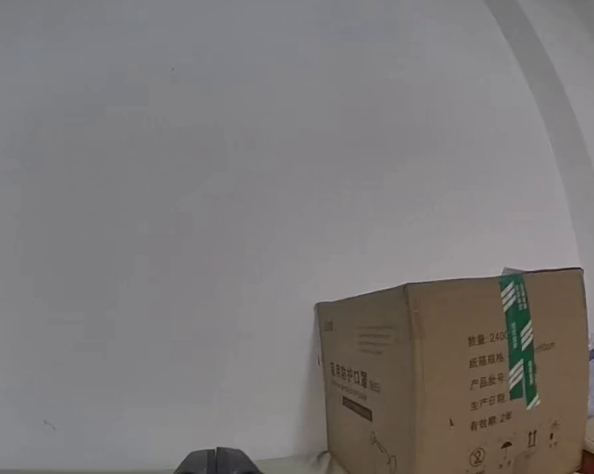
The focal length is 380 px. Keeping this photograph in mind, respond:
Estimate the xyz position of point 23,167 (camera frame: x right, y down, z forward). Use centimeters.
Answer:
(-97.3, -29.7, 112.8)

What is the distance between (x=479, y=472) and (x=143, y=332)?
1.011 m

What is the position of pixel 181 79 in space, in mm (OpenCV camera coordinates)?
(-415, -625, 1356)

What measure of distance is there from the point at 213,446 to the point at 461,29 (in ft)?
7.617

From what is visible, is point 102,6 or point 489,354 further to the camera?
point 102,6

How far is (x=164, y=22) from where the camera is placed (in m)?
1.416

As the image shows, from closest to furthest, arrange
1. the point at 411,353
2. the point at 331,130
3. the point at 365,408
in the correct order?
the point at 411,353 → the point at 365,408 → the point at 331,130

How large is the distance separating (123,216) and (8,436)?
2.893 feet

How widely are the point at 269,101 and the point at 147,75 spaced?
1.587ft

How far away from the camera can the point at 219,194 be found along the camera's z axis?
127.0cm

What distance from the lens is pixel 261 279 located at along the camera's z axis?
123.1 cm

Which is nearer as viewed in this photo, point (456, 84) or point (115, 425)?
point (115, 425)

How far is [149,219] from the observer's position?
3.909 feet

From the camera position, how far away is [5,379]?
93.4 centimetres

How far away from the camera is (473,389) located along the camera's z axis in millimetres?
652

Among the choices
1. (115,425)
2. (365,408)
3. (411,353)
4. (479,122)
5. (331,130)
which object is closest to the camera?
(411,353)

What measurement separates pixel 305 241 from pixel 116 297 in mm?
660

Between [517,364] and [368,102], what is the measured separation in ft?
3.800

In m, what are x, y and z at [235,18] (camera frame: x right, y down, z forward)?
(-0.220, -0.964, 1.492)

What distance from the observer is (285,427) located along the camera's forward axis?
1.131 metres

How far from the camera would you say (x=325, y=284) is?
1.278 meters

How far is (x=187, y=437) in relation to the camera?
41.24 inches
